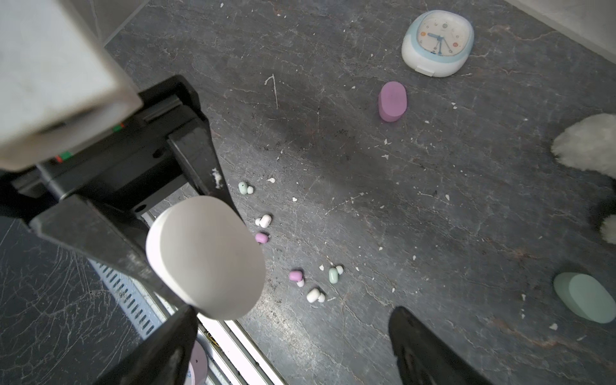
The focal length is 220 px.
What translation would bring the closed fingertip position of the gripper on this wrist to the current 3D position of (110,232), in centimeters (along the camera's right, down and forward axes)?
(-8.4, -3.4, 0.5)

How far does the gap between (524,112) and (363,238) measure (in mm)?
327

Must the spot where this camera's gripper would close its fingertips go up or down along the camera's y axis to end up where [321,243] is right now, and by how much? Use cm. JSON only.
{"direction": "down", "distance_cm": 2.7}

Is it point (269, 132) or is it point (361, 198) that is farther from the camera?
point (269, 132)

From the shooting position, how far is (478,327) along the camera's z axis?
30.9cm

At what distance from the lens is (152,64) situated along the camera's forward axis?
0.45 meters

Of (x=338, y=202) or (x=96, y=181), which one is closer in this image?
(x=96, y=181)

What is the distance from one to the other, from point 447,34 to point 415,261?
0.35 m

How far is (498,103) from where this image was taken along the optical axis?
1.177 feet

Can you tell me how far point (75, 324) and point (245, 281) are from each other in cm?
46.6

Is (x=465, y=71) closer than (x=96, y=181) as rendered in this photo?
No

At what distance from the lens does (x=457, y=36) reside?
0.35 metres

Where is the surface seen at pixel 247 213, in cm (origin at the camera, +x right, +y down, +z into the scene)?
(-8.2, 3.2, 37.4)

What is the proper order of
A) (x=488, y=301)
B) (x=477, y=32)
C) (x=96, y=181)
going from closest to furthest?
1. (x=96, y=181)
2. (x=488, y=301)
3. (x=477, y=32)

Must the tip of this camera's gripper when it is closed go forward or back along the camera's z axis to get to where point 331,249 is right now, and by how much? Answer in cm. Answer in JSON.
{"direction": "forward", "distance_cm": 25.5}

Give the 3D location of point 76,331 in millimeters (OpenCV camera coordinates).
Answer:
(-373, 222, 367)

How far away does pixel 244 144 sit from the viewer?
0.40 meters

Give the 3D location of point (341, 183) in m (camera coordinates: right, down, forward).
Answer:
(0.079, -0.015, 0.365)

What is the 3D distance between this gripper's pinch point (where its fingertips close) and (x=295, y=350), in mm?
294

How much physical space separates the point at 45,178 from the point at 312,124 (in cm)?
34.5

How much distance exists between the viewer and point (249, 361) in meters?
0.34

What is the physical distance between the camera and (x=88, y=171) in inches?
3.88

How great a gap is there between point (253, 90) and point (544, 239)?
52.3 cm

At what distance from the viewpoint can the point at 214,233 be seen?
0.11 metres

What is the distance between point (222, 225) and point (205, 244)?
0.01 metres

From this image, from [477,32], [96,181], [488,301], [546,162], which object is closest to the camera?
[96,181]

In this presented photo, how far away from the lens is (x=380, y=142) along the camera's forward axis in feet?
1.21
